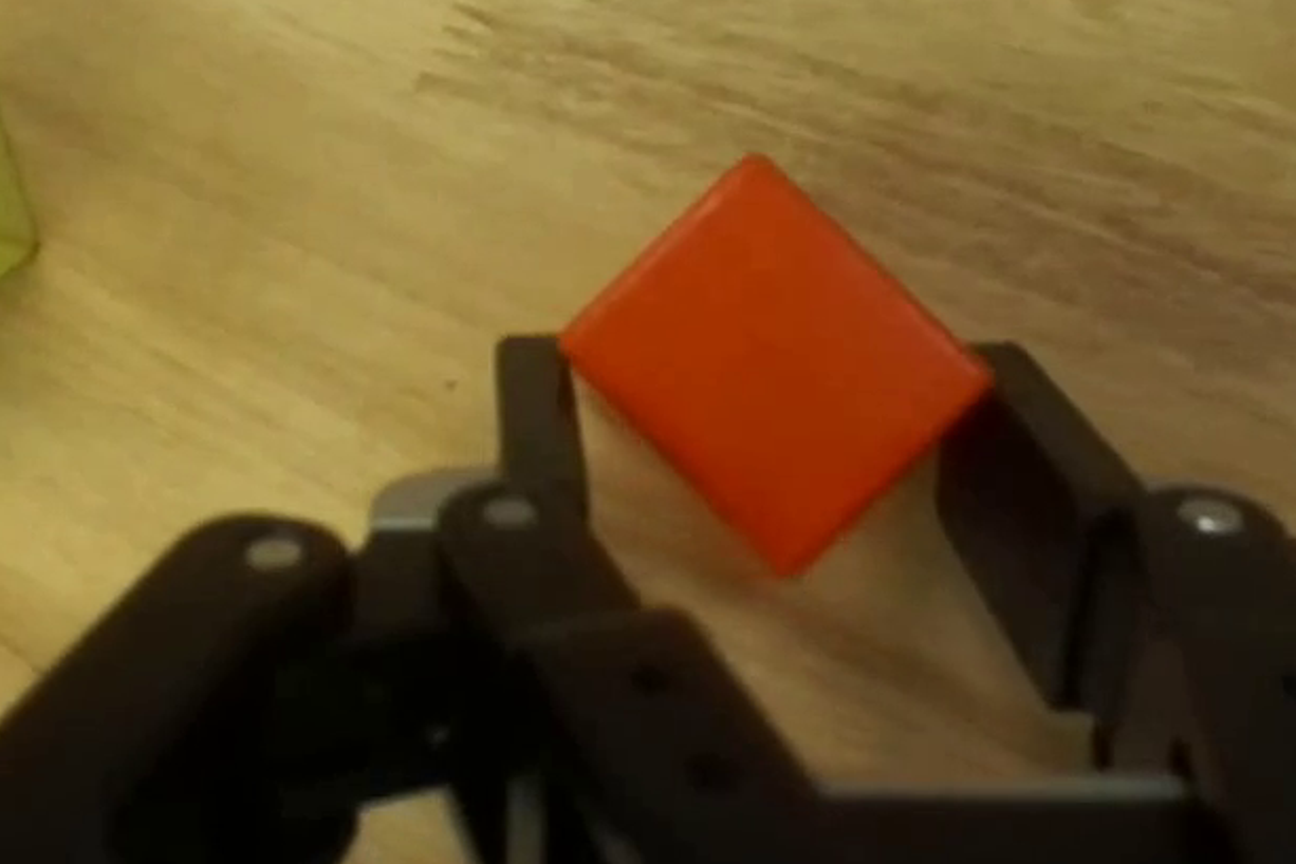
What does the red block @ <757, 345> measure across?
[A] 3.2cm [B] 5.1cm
A
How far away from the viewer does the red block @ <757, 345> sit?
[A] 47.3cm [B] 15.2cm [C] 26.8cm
B
